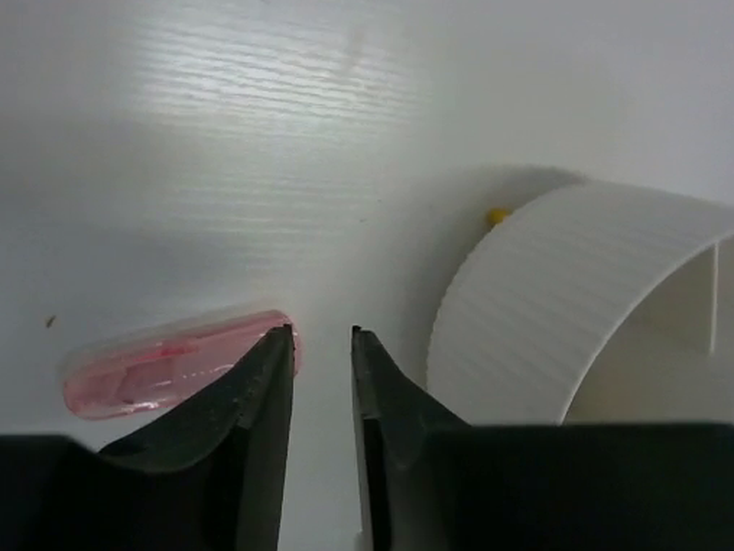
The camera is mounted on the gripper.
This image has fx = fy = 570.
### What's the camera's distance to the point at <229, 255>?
0.207 m.

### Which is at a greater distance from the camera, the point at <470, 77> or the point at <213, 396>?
The point at <470, 77>.

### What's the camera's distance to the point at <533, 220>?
0.214 m.

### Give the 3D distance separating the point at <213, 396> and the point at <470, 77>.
0.174 m.

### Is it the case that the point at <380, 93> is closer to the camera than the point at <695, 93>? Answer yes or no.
Yes.

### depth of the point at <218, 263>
0.206 m.

